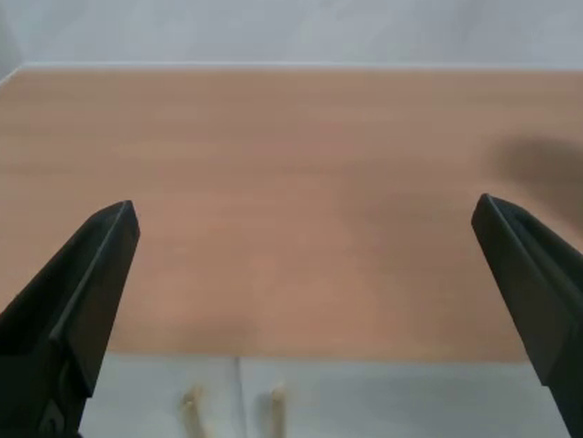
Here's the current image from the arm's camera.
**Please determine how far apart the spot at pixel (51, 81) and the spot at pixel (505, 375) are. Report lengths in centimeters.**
78.8 cm

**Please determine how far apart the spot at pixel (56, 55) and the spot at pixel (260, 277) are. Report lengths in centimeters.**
66.2 cm

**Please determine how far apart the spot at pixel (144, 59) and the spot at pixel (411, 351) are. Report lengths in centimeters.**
70.8 cm

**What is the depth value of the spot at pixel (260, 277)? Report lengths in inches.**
16.0 in

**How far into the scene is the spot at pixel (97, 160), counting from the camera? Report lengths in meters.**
0.558 m

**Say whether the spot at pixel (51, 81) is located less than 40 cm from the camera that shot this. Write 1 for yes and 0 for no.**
0

